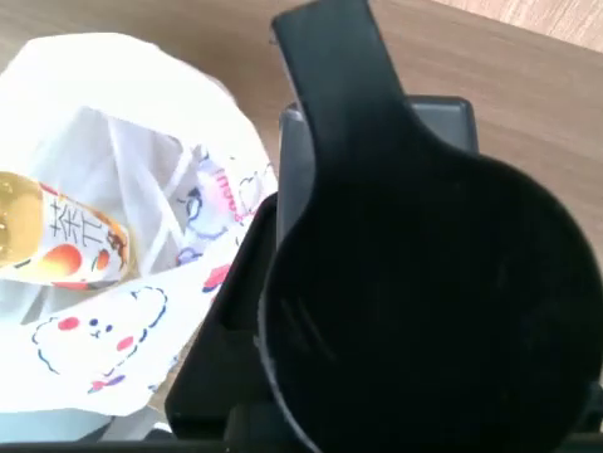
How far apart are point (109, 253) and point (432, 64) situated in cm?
35.8

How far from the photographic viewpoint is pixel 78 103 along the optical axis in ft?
1.261

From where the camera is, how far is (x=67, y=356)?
1.007ft

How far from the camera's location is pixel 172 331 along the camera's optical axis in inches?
13.05

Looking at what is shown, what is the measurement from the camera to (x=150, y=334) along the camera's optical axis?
1.069ft

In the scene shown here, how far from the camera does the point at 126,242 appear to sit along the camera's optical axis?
37.8cm

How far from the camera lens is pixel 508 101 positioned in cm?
40.5

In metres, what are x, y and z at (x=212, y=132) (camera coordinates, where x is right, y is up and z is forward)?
(-0.071, 0.076, 0.337)

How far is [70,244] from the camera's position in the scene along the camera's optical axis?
30.1 cm

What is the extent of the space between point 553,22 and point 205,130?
0.335 metres

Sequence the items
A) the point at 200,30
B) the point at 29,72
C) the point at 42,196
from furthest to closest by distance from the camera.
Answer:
1. the point at 200,30
2. the point at 29,72
3. the point at 42,196

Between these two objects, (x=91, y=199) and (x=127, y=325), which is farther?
(x=91, y=199)

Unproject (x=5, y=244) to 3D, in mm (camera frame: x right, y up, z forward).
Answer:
(-182, -11, 263)

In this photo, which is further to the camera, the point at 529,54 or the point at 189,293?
the point at 529,54

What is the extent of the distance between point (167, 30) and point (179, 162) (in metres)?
0.173

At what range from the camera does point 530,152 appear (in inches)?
15.26

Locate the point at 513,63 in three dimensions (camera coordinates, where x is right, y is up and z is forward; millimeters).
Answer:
(217, 167, 414)

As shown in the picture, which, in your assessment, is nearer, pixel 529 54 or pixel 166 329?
pixel 166 329

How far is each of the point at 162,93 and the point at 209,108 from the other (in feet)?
0.121

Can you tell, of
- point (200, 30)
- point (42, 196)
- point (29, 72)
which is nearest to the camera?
point (42, 196)

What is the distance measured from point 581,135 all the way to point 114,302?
442 mm

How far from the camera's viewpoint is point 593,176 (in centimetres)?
37.5

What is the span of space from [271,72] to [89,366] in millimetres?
326
